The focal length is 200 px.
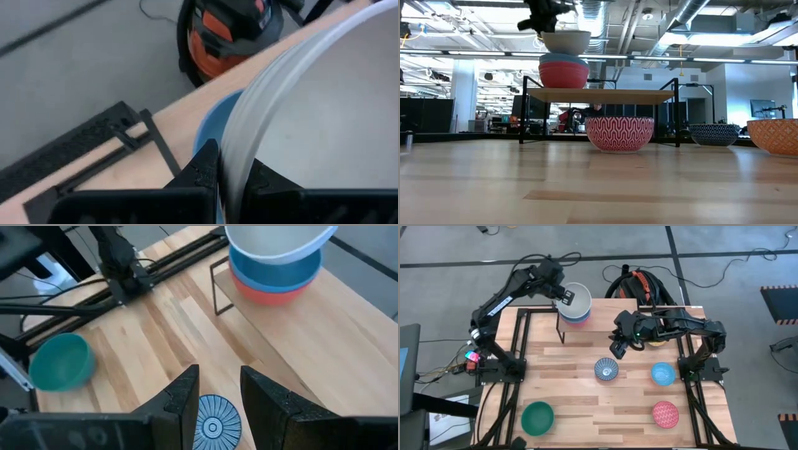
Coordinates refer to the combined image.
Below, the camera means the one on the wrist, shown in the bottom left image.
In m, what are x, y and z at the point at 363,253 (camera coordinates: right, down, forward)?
(1.351, -0.722, 1.669)

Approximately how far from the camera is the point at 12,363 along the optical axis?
51.9cm

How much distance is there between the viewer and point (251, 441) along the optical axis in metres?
0.427

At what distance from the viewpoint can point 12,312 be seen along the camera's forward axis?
1.527ft

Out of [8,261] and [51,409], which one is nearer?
[51,409]

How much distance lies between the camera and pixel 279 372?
48.4cm

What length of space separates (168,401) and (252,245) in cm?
31.6

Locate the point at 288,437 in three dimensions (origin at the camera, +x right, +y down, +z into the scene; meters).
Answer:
(0.025, 0.028, 0.058)

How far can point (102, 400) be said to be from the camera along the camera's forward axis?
0.499 metres

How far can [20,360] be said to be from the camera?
0.564m

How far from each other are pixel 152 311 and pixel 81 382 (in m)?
0.262

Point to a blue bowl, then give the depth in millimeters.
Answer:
[280, 271], 335 millimeters

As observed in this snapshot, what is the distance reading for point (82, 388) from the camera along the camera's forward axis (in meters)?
0.517

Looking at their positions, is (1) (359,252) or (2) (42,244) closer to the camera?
(2) (42,244)

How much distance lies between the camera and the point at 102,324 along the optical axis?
0.599 metres

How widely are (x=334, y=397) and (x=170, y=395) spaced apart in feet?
1.083

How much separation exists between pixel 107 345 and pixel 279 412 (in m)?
0.579
